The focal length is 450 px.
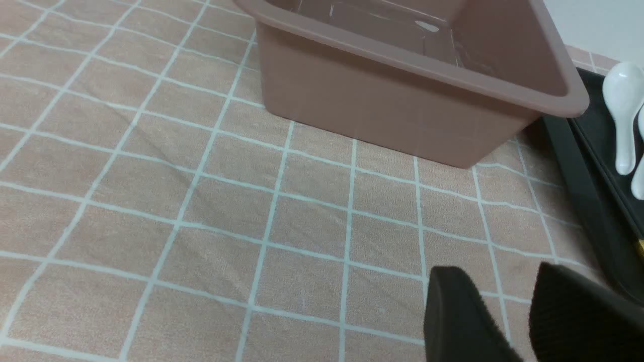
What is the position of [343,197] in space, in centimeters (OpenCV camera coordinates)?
(1.3, 0.7, 29.2)

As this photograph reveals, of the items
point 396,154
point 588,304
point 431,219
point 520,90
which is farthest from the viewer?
point 396,154

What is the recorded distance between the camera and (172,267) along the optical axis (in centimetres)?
22.7

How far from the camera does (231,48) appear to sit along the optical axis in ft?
1.214

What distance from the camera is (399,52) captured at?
255 millimetres

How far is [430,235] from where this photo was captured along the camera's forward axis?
0.291 metres

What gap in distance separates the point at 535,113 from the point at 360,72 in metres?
0.110

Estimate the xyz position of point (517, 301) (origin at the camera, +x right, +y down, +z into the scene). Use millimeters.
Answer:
(116, 69, 274)

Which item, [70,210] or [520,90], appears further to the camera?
[520,90]

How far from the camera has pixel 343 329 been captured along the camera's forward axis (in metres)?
0.230

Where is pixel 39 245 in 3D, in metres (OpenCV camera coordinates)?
(-0.135, 0.028, 0.216)

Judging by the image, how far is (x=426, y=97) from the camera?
282mm

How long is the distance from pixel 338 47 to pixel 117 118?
0.475 ft

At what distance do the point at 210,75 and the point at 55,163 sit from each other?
0.423 ft

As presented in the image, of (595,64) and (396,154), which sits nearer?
(396,154)

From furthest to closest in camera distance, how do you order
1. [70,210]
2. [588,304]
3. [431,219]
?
[431,219]
[70,210]
[588,304]

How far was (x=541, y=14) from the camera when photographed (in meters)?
0.356

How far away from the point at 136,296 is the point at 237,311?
47 millimetres

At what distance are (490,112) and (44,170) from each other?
260 mm

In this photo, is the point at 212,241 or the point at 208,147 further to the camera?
the point at 208,147

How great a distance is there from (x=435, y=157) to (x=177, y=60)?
8.06 inches

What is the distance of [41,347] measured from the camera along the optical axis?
18.7 centimetres

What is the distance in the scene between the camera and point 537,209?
338mm
